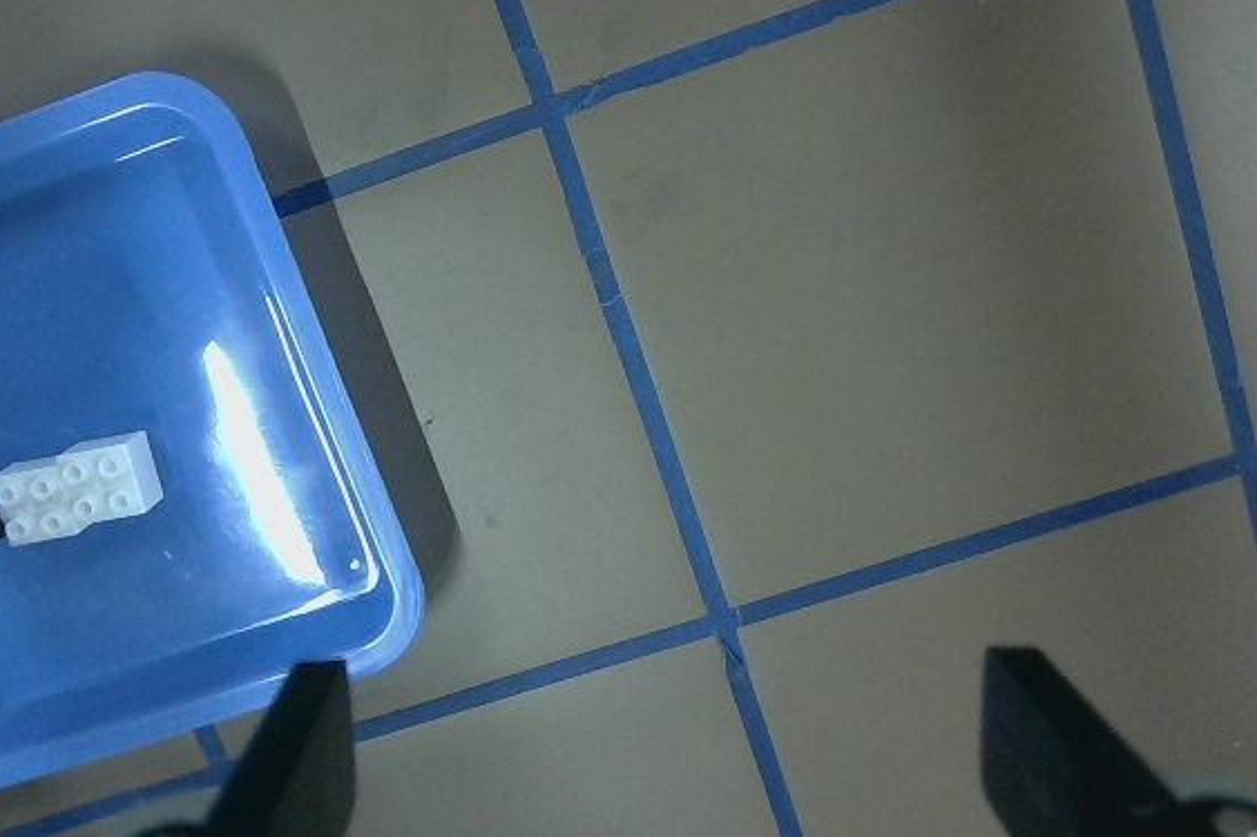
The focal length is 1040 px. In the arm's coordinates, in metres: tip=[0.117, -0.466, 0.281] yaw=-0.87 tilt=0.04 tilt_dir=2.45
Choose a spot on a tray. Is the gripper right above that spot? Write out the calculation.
Tray: pixel (88, 326)
Going straight down, the gripper lands at: (639, 355)
Gap right in the picture ≈ -0.239 m
Gap up in the picture ≈ 0.017 m
Picture right, in the arm's axes = (cos(yaw), sin(yaw)) = (cos(-0.87), sin(-0.87)) = (0.645, -0.764)
Picture up, in the arm's axes = (-sin(yaw), cos(yaw)) = (0.764, 0.645)
Move = gap right × picture right + gap up × picture up = -0.239 × (0.645, -0.764) + 0.017 × (0.764, 0.645) = (-0.141, 0.194) m
Target = tip + move = (0.117, -0.466) + (-0.141, 0.194) = (-0.024, -0.272) m
Distance to move = √((-0.141)² + 0.194²) = 0.240 m
Lined up (within 0.02 m)? 0.240 ≥ 0.02, so no
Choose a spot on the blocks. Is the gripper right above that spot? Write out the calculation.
Blocks: pixel (79, 492)
Going straight down, the gripper lands at: (639, 355)
Gap right in the picture ≈ -0.241 m
Gap up in the picture ≈ -0.052 m
Picture right, in the arm's axes = (cos(yaw), sin(yaw)) = (cos(-0.87), sin(-0.87)) = (0.645, -0.764)
Picture up, in the arm's axes = (-sin(yaw), cos(yaw)) = (0.764, 0.645)
Move = gap right × picture right + gap up × picture up = -0.241 × (0.645, -0.764) + (-0.052) × (0.764, 0.645) = (-0.195, 0.151) m
Target = tip + move = (0.117, -0.466) + (-0.195, 0.151) = (-0.078, -0.315) m
Distance to move = √((-0.195)² + 0.151²) = 0.247 m
Lined up (within 0.02 m)? 0.247 ≥ 0.02, so no
